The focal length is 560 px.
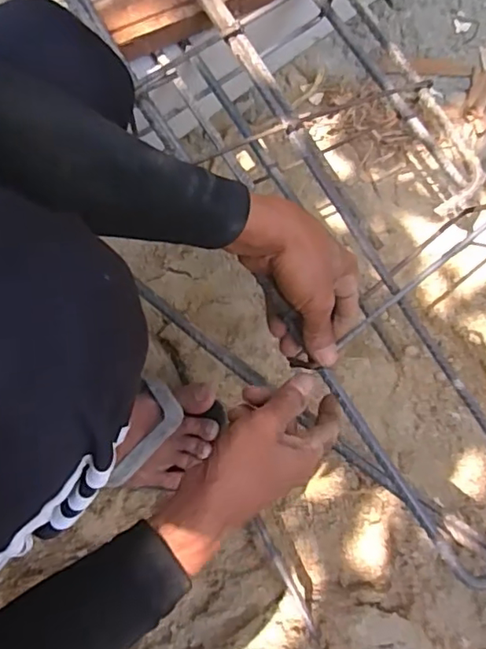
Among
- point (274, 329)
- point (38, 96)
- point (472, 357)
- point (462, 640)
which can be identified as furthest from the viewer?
point (472, 357)

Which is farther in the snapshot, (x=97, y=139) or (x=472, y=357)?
(x=472, y=357)

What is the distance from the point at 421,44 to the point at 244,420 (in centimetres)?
60.7

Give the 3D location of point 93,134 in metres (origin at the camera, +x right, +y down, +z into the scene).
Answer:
(-0.086, -0.109, 0.313)

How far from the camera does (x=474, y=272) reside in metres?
0.693

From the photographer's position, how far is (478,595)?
20.82 inches

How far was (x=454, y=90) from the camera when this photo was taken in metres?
0.732

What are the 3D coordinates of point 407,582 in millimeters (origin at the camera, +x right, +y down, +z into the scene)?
(160, 246, 561)

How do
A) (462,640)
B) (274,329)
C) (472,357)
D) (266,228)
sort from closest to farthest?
1. (266,228)
2. (274,329)
3. (462,640)
4. (472,357)

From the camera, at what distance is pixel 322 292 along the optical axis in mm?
413

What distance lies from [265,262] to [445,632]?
0.378 metres

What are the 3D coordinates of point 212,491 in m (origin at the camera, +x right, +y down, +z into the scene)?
(-0.020, 0.111, 0.392)

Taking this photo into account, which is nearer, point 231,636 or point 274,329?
point 274,329

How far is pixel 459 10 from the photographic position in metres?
0.725

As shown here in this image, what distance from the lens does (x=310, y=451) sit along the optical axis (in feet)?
1.435

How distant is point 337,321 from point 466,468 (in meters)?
0.287

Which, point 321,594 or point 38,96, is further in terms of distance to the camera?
point 321,594

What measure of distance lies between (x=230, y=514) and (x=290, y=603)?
0.244 metres

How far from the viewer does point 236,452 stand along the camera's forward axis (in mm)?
406

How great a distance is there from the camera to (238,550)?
2.047 ft

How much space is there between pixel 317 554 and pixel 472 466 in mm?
196

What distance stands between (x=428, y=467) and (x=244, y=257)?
36.5cm

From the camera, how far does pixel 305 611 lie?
0.566 meters
